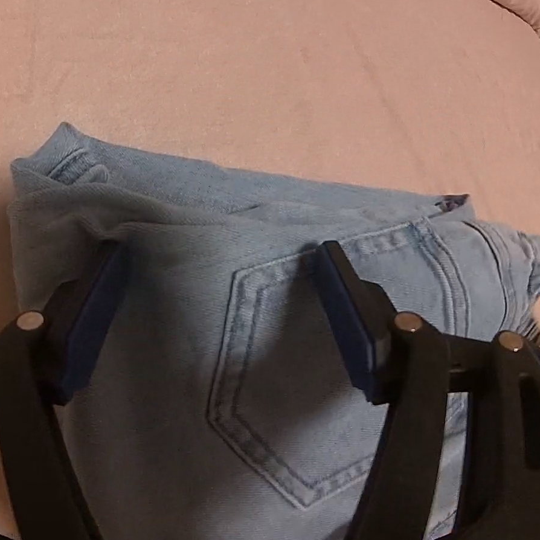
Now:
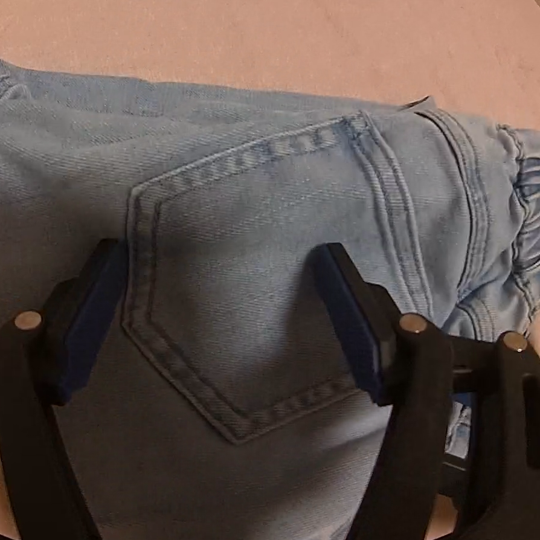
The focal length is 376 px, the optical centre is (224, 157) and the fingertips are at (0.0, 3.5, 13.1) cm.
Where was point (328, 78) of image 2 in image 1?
[381, 169]
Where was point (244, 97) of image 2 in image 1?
[310, 191]
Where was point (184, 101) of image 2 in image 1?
[256, 194]
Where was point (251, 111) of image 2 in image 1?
[318, 210]
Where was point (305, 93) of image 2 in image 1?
[361, 186]
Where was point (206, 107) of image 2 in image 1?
[280, 207]
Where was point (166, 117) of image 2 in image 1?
[241, 215]
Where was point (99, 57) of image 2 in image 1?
[167, 129]
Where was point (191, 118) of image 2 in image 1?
[267, 218]
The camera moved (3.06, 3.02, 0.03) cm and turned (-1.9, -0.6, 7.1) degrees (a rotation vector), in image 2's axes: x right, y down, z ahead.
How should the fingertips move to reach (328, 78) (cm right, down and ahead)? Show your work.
Match in image 1: (381, 169)
Lens distortion: small
Without the rotation = (381, 169) rotated by (1.9, 0.6, -7.1) degrees = (385, 137)
Disparity in y = 137 - 78 = 59 px
Pixels from centre = 137 - 157 = -20 px
Depth = (focal length × move down - pixels from centre × move ahead) / disparity = (376 × 3.02 - (-20) × 0.03) / 59 = (1135.52 - (-0.6)) / 59 = 1136.12 / 59 = 19.3 cm
Right of the camera ≈ 5.6 cm
Down from the camera ≈ -4.2 cm
From the fingertips = (right, down, depth) - fingertips = (5.6, -4.2, 19.3) - (0.0, 3.5, 13.1) = (5.6, -7.7, 6.2) cm
Would the fingertips close on that exact spot? no
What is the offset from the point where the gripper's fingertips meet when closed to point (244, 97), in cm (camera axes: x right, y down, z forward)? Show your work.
Match in image 1: (310, 191)
Lens distortion: small
Without the rotation = (310, 191) rotated by (1.9, 0.6, -7.1) degrees = (317, 167)
Disparity in x = 317 - 244 = 73 px
Pixels from centre = 317 - 224 = 93 px
Depth = (focal length × move right - pixels from centre × move ahead) / disparity = (376 × 3.06 - 93 × 0.03) / 73 = (1150.56 - 2.79) / 73 = 1147.77 / 73 = 15.7 cm
Right of the camera = (x - centre x) × depth / focal length = (244 - 224) × 15.7 / 376 = 0.8 cm
Down from the camera = (y - centre y) × depth / focal length = (97 - 157) × 15.7 / 376 = -2.5 cm
From the fingertips = (right, down, depth) - fingertips = (0.8, -2.5, 15.7) - (0.0, 3.5, 13.1) = (0.8, -6.0, 2.6) cm
Would the fingertips close on that exact spot? no
